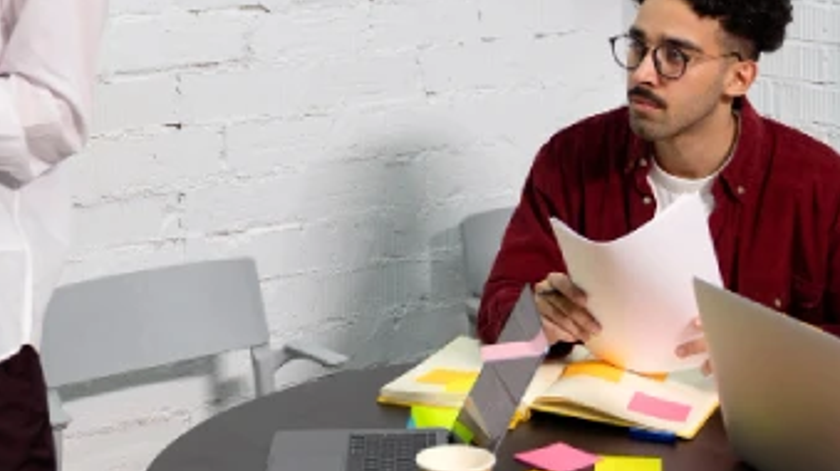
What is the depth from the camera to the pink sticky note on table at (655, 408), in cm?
201.6
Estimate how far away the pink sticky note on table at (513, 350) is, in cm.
222.7
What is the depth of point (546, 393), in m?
2.062
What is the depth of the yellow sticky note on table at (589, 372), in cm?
213.6
